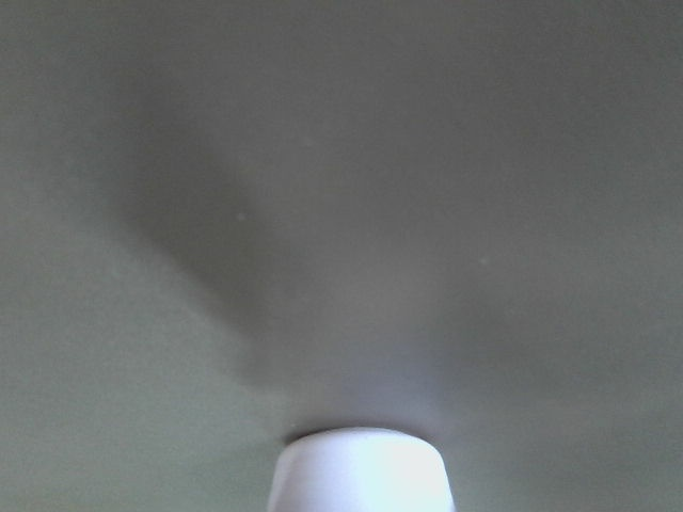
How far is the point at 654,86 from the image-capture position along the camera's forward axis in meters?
0.062

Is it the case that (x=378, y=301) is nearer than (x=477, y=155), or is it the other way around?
(x=477, y=155)

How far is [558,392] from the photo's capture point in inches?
5.41

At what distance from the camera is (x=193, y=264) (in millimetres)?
91

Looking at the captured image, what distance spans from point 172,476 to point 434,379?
0.458 ft

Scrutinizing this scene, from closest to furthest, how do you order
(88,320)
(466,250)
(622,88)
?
(622,88)
(466,250)
(88,320)

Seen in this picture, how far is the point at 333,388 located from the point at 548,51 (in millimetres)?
102

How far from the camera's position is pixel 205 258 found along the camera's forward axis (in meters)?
0.090

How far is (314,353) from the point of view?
12.0 cm

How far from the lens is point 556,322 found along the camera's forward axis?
108 millimetres

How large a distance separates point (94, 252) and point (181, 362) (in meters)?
0.045

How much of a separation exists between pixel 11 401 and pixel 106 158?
113 mm

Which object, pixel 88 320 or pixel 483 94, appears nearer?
pixel 483 94

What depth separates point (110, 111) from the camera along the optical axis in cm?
6.5

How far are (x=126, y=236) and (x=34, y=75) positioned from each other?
31 millimetres

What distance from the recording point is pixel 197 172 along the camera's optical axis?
0.073 metres

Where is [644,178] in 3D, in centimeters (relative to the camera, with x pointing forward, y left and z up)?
(7.4, -4.5, 1.2)

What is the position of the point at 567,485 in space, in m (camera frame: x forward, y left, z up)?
(0.225, -0.102, -0.103)

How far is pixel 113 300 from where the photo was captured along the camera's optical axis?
0.331 feet

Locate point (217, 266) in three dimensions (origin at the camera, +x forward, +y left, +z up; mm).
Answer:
(91, 23, -1)

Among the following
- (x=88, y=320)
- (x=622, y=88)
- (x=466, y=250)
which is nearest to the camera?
(x=622, y=88)

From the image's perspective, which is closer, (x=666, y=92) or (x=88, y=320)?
(x=666, y=92)

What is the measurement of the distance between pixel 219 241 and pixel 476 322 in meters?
0.057
